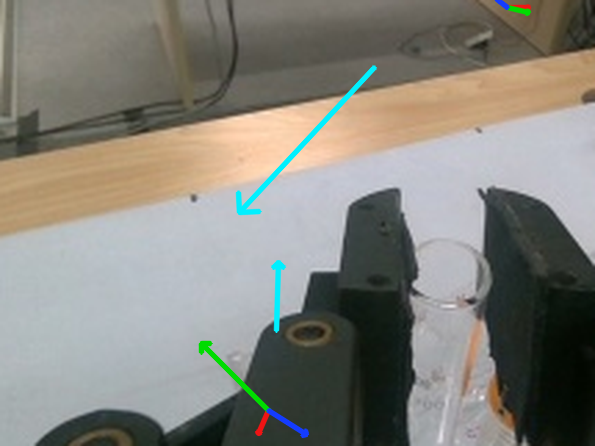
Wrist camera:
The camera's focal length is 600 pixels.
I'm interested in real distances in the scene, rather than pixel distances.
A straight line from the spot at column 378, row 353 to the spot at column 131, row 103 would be 1.73 meters long.
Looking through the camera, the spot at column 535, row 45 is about 1.93 meters away.
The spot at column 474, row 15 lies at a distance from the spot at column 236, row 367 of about 2.13 meters.
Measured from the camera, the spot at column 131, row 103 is 1.72 meters away.
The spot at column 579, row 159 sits 0.39 meters from the camera.
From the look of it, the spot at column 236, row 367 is 0.28 meters from the camera.
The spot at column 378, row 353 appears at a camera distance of 0.08 meters.
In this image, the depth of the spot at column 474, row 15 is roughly 2.13 meters.
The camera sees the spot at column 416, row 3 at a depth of 2.19 meters.
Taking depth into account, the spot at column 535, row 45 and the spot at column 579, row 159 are 1.75 meters apart.
